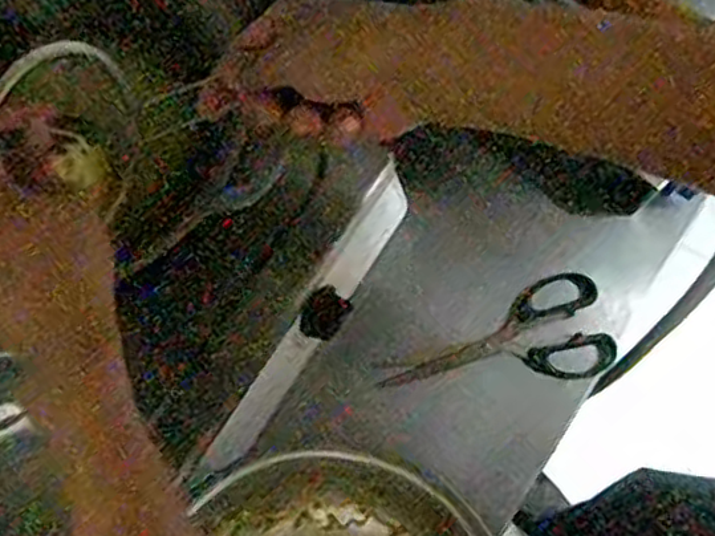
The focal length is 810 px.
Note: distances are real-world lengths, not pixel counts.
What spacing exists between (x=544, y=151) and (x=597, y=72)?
0.088 metres

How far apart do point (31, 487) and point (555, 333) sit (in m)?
0.437

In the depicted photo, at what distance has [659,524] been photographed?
25.72 inches

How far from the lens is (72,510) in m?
0.608

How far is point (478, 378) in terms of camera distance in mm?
696

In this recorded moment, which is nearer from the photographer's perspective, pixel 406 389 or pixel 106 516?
pixel 106 516

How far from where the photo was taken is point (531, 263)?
0.710 m

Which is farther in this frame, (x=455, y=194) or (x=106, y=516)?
(x=455, y=194)

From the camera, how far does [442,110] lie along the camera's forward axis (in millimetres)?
700

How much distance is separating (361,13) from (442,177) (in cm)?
15.4

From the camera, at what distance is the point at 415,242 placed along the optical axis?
2.287 feet

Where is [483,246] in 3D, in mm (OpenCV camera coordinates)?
(109, -19, 707)

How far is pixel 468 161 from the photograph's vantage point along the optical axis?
27.55 inches

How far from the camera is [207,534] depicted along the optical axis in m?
0.641

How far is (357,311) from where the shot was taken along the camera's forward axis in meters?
0.678

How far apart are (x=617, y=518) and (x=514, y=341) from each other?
0.164m

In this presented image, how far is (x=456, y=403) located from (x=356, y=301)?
0.122 m

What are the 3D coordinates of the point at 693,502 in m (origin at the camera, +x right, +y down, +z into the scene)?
(0.264, 0.184, 0.648)

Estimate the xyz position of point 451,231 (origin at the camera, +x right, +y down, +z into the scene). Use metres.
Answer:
(0.081, -0.031, 0.703)

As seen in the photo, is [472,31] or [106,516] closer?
[106,516]

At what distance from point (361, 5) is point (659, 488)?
18.47 inches
